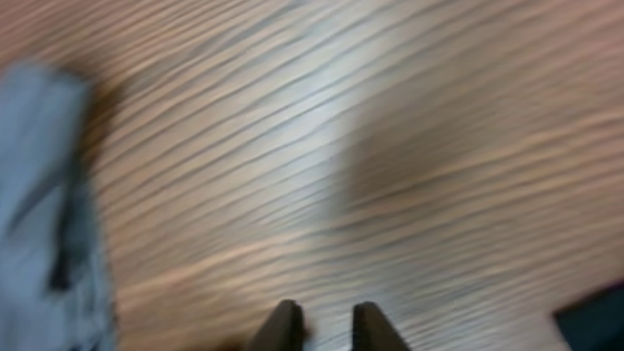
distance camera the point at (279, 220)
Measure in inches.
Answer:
About 10.0 inches.
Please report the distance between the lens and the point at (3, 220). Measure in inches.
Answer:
Estimated at 10.2 inches.
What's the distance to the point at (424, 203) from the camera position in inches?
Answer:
About 9.5 inches.
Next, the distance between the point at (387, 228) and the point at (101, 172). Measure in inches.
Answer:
I get 7.0 inches.
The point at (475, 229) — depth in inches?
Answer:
9.5 inches.
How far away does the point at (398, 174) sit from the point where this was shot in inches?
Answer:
About 9.5 inches from the camera.
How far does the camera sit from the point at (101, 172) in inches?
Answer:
Maybe 10.4 inches.
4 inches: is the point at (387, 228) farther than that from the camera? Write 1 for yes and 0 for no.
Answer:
1
